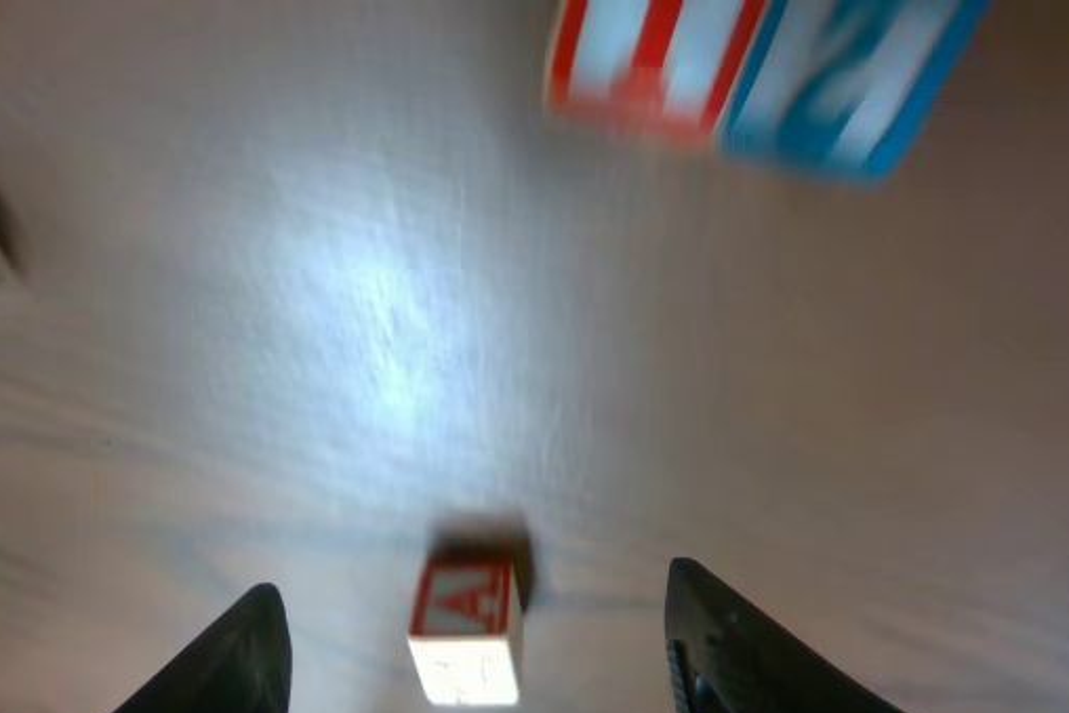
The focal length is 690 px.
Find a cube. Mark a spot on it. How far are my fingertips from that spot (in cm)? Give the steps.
Where the fingertips would meet: at (453, 625), depth ≈ 9.5 cm
Cube: at (468, 606), depth ≈ 20.0 cm
Forward = object depth - fingertip depth = 20.0 - 9.5 = 10.5 cm
Right of the fingertips ≈ 0.4 cm
Down from the fingertips ≈ 3.3 cm
Total distance = sqrt(forward^2 + right^2 + down^2) = sqrt(10.5^2 + 0.4^2 + 3.3^2) = 11.0 cm
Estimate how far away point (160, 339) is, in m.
0.19
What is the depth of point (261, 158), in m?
0.16
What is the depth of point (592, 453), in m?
0.19
